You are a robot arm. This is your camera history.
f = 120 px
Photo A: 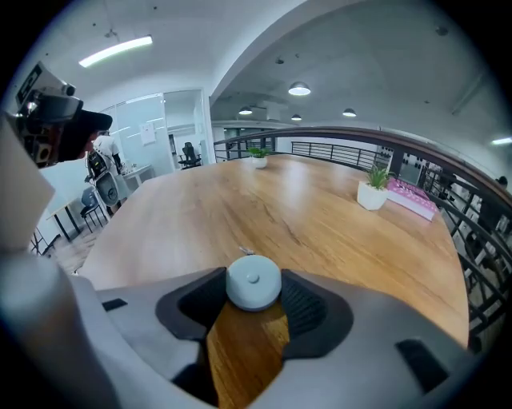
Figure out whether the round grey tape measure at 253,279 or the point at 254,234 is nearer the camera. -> Pretty sure it's the round grey tape measure at 253,279.
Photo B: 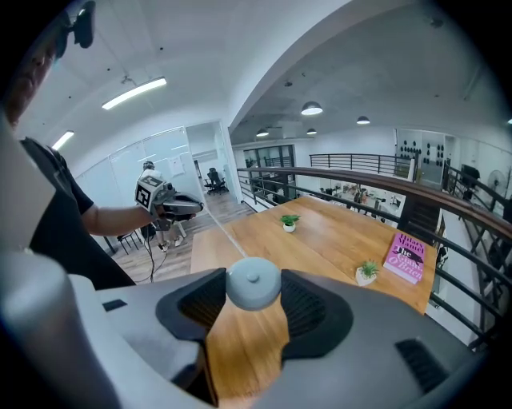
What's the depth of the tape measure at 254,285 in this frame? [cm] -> Depth: 9.3 centimeters.
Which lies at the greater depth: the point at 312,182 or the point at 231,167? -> The point at 312,182, I'd say.
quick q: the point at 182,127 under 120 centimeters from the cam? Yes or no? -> No
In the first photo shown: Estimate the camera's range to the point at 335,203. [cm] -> 22.7 centimeters.
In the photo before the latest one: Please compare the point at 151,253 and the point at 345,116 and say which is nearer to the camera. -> The closer one is the point at 151,253.
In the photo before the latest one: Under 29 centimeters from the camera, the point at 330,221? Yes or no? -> Yes
